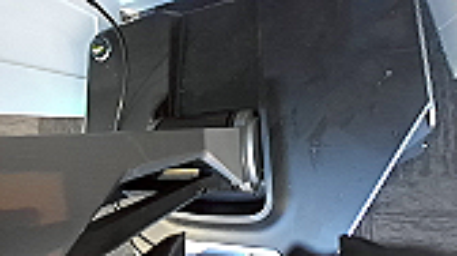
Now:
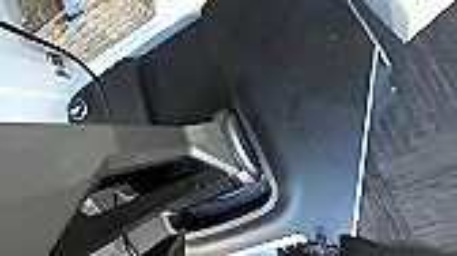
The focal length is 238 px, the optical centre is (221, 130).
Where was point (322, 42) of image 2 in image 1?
[375, 74]
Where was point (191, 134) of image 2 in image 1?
[209, 138]
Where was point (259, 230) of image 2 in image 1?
[241, 233]
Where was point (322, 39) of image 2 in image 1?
[376, 72]
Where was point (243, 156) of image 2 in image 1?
[251, 167]
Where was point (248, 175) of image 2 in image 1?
[249, 186]
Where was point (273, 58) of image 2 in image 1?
[316, 72]
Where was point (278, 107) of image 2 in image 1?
[303, 125]
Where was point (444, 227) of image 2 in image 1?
out of view
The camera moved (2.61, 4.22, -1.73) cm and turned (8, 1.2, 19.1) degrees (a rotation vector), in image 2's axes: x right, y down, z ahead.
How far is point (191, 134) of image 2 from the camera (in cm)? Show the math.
Same point in image 1: (209, 138)
Lens distortion: small
Corrected for the turn = (209, 138) rotated by (-8, -1.2, -19.1) degrees = (213, 175)
Disparity in y = 175 - 134 = 41 px
Pixels from centre = 175 - 130 = 45 px
Depth = (focal length * move down - pixels from centre * move ahead) / disparity = (238 * 4.22 - 45 * (-1.73)) / 41 = (1004.36 - (-77.85)) / 41 = 1082.21 / 41 = 26.4 cm
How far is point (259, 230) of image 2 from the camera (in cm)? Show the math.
Same point in image 1: (241, 233)
Lens distortion: small
Corrected for the turn = (241, 233) rotated by (-8, -1.2, -19.1) degrees = (278, 262)
Disparity in y = 262 - 230 = 32 px
Pixels from centre = 262 - 130 = 132 px
Depth = (focal length * move down - pixels from centre * move ahead) / disparity = (238 * 4.22 - 132 * (-1.73)) / 32 = (1004.36 - (-228.36)) / 32 = 1232.72 / 32 = 38.5 cm
